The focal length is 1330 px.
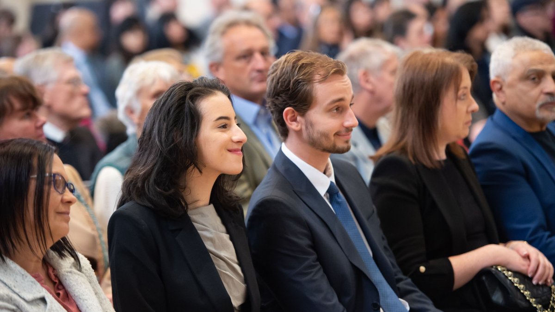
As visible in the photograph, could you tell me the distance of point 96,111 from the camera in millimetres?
13828

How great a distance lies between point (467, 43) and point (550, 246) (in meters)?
6.95

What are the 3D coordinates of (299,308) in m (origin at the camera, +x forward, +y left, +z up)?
(4.64, -0.08, -0.53)

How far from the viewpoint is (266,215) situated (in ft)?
15.4

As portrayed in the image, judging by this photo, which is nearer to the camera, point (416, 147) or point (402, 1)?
point (416, 147)

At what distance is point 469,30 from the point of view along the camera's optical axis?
12.7m

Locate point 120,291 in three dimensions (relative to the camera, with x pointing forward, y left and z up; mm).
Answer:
(4070, 484, -417)

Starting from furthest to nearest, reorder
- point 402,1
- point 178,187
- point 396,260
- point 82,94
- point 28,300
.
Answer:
point 402,1 > point 82,94 > point 396,260 > point 178,187 > point 28,300

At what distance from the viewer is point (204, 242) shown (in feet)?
14.5

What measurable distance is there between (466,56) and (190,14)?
628 inches

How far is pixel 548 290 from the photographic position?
5437mm

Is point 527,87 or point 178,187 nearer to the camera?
point 178,187

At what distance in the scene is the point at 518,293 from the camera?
524 cm

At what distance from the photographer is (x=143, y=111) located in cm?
685

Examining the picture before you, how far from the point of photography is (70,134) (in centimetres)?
801

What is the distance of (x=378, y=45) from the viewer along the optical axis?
8.15m

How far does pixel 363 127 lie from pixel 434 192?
7.38 ft

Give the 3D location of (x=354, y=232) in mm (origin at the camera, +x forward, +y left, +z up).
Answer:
(5082, -297, -293)

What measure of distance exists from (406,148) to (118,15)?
13053 mm

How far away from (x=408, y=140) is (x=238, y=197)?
133 centimetres

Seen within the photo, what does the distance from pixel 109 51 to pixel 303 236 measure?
12943mm

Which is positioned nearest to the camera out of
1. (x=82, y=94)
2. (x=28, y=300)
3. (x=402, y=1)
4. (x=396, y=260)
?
(x=28, y=300)

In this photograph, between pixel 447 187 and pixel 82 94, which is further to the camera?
pixel 82 94
